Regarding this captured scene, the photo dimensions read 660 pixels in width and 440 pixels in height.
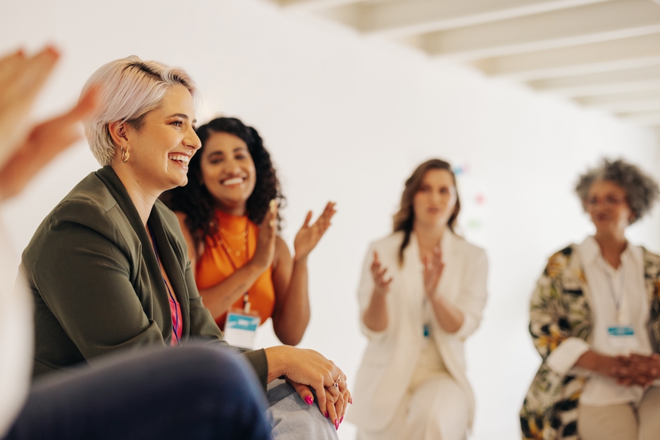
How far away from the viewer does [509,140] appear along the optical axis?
6.02 metres

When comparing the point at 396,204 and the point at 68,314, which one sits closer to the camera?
the point at 68,314

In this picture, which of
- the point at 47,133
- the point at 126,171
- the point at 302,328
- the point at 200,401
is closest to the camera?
the point at 47,133

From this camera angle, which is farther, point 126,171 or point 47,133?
point 126,171

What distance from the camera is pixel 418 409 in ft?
9.01

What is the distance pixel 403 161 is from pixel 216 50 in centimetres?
191

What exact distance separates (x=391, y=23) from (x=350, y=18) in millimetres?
331

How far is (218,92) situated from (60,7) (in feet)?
3.23

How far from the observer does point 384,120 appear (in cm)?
478

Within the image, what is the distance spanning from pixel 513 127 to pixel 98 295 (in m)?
5.43

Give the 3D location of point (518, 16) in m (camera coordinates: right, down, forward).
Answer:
(1.39, -1.50, 4.45)

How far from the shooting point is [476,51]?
4.71 m

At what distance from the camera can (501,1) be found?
3.80 m

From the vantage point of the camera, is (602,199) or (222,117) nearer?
(222,117)

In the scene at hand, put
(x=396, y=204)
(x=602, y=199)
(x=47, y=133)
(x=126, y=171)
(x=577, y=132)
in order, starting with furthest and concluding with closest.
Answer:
(x=577, y=132) → (x=396, y=204) → (x=602, y=199) → (x=126, y=171) → (x=47, y=133)

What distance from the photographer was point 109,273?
4.27 feet

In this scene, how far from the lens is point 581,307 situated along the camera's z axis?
119 inches

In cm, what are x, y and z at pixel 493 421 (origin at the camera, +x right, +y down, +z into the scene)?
(154, 190, 569)

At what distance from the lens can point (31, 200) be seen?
2842mm

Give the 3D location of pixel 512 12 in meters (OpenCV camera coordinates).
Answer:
(1.15, -1.31, 3.80)

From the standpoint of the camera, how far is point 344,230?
4500mm

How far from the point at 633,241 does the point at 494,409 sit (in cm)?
357

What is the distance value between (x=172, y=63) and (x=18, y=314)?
9.73ft
